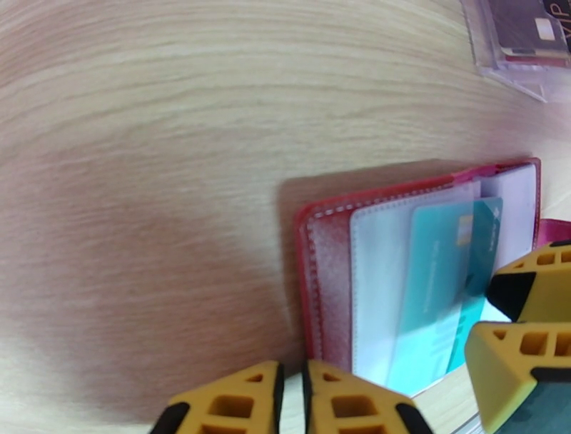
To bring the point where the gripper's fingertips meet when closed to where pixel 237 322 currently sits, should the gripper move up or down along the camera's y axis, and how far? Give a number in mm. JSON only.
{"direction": "up", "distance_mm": 20}

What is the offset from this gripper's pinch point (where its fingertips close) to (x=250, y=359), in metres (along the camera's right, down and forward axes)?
(-0.014, -0.005, -0.003)

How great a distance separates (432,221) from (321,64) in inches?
2.30

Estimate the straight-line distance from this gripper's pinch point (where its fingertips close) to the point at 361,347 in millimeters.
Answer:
23

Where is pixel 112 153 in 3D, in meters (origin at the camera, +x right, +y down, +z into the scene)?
(-0.042, -0.017, 0.061)

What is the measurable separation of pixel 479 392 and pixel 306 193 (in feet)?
0.297

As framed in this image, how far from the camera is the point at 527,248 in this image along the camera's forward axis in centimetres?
12.5

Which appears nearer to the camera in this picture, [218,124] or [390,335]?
[218,124]

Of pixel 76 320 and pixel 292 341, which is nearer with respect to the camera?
pixel 76 320

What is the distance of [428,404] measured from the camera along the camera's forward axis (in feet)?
0.449

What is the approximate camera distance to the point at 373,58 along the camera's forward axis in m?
0.079

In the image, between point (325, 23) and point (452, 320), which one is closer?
point (325, 23)

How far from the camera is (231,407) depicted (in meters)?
0.071

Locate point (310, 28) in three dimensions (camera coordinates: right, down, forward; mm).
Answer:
(7, -54, 71)

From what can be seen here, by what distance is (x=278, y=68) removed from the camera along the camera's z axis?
71mm

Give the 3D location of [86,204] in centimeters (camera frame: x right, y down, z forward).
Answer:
(-5.0, -0.4, 6.1)

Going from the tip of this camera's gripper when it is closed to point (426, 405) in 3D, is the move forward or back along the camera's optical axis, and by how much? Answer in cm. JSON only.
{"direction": "forward", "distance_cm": 4.6}

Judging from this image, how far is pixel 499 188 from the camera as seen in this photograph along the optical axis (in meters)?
0.101

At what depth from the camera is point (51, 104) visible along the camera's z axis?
0.170ft

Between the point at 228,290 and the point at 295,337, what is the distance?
0.028 m

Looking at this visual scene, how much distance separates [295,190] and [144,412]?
0.091m

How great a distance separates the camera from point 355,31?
0.246 ft

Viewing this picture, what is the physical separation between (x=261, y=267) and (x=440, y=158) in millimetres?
73

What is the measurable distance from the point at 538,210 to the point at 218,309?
17.9 centimetres

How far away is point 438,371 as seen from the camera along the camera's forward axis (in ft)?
0.365
